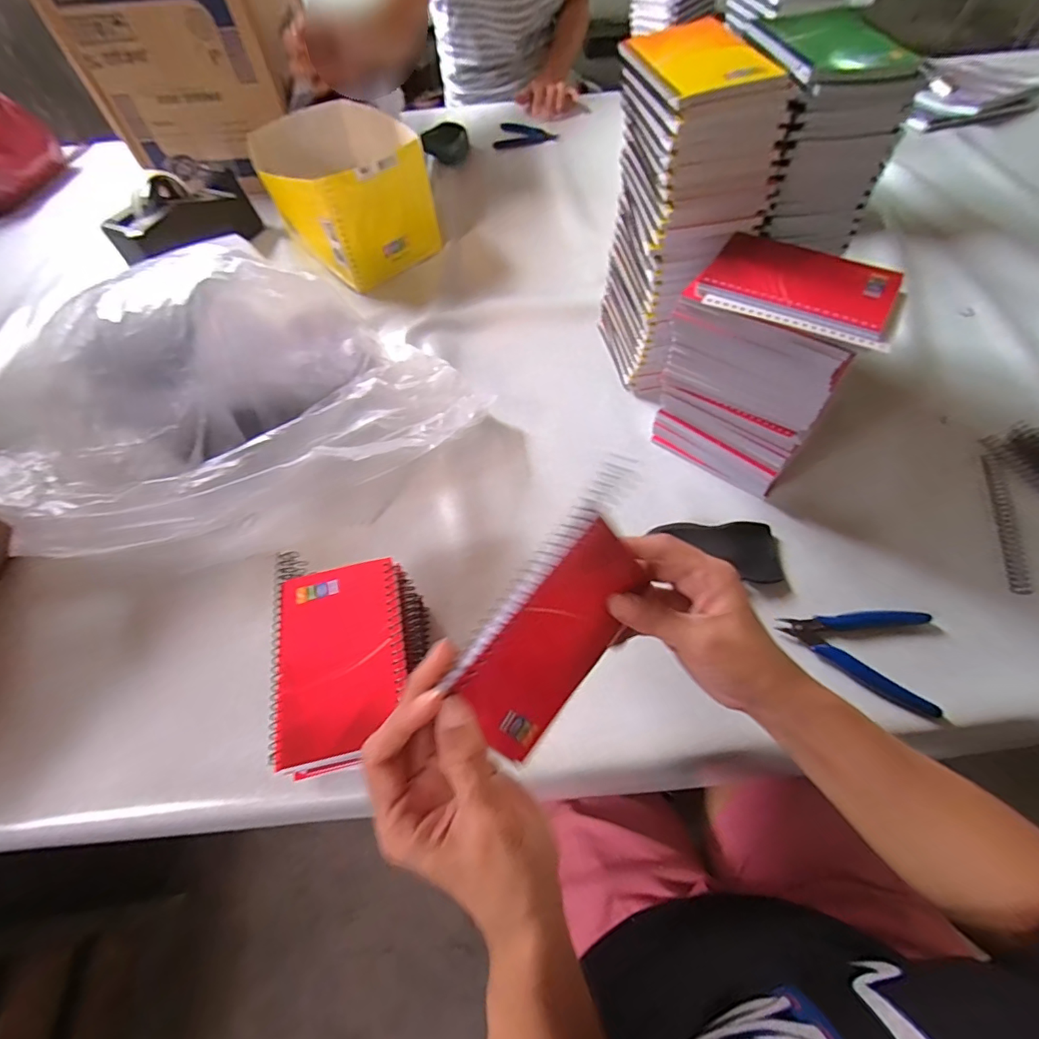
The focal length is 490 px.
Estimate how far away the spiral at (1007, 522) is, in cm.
46.6
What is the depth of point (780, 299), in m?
0.368
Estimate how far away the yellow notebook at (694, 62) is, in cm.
37.1
